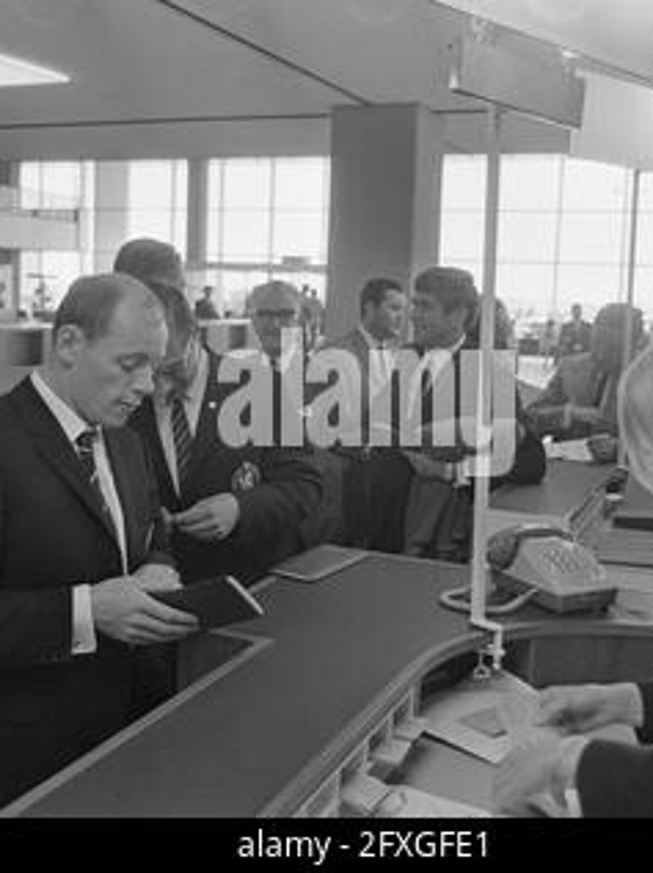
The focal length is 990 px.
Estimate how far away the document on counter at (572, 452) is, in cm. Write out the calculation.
Edge pixels: (546, 451), (591, 451)
Real size ≈ 22.6 cm
Size in the image = 591 − 546 = 45 px
Depth = focal length × real size ÷ size in the image = 990 × 22.6 ÷ 45 = 497.2 cm
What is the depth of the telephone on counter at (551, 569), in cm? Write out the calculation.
Edge pixels: (489, 539), (615, 599)
Real size ≈ 30.6 cm
Size in the image = √((615 − 489)² + (599 − 539)²) = 140 px
Depth = focal length × real size ÷ size in the image = 990 × 30.6 ÷ 140 = 216.4 cm
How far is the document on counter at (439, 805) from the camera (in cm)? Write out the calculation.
Edge pixels: (373, 813), (491, 813)
Real size ≈ 18.4 cm
Size in the image = 491 − 373 = 118 px
Depth = focal length × real size ÷ size in the image = 990 × 18.4 ÷ 118 = 154.4 cm
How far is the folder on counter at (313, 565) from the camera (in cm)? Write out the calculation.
Edge pixels: (273, 574), (366, 552)
Real size ≈ 24.4 cm
Size in the image = √((366 − 273)² + (574 − 552)²) = 96 px
Depth = focal length × real size ÷ size in the image = 990 × 24.4 ÷ 96 = 251.6 cm
